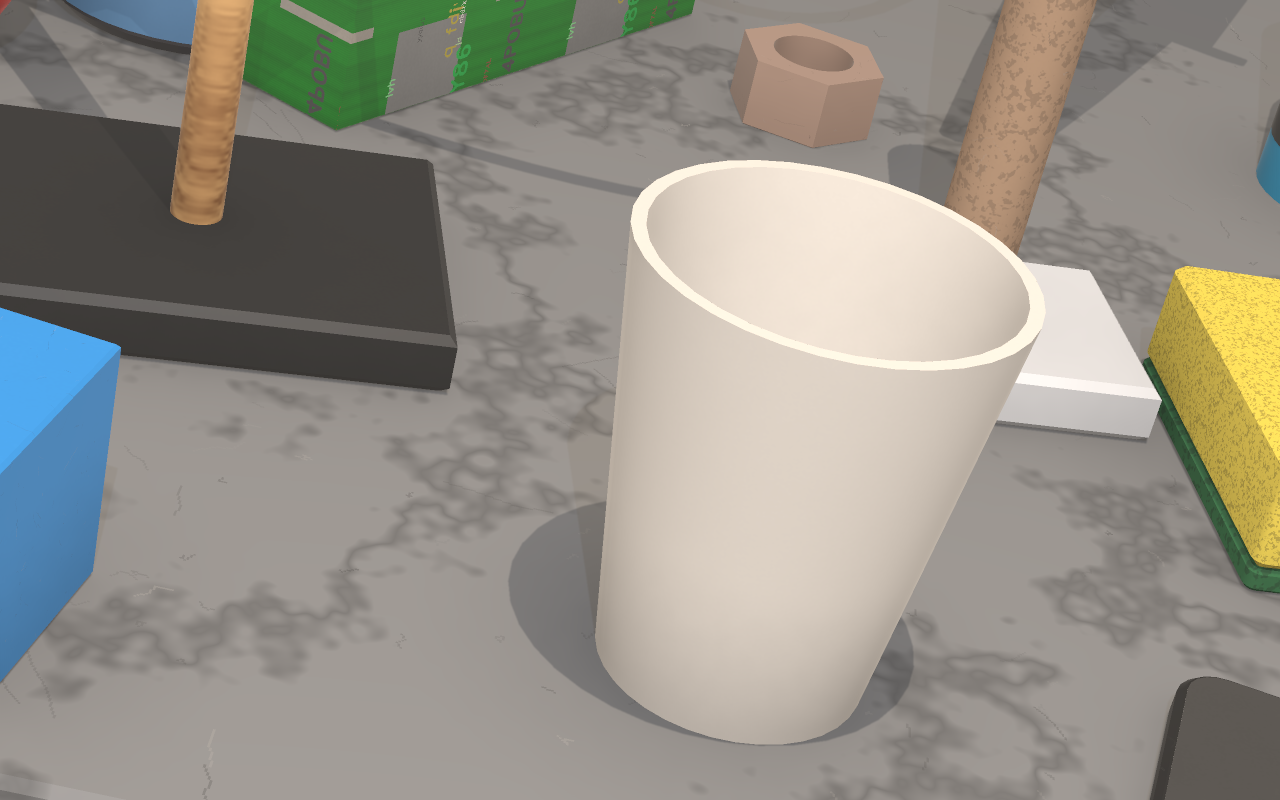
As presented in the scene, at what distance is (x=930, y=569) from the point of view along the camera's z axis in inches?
23.60

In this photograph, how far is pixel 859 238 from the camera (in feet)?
1.782

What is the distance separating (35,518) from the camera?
488 millimetres

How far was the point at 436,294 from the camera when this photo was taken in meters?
0.630

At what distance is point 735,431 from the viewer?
48.7cm

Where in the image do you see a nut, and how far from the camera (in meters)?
[806,85], 0.776 meters

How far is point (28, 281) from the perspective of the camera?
0.596 m

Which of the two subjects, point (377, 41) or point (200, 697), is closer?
point (200, 697)

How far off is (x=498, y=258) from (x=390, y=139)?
6.6cm

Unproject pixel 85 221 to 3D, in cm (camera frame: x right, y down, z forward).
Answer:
(-12.9, -4.2, 62.5)

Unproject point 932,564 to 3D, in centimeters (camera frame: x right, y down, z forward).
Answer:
(6.5, 3.7, 60.1)

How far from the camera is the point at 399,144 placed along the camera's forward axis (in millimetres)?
729

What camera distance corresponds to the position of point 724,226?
0.537m

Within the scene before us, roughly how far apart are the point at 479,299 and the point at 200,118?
0.085 meters

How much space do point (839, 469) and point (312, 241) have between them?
0.197 meters

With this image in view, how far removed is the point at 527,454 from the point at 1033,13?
0.159 meters

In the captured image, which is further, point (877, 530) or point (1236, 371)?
point (1236, 371)
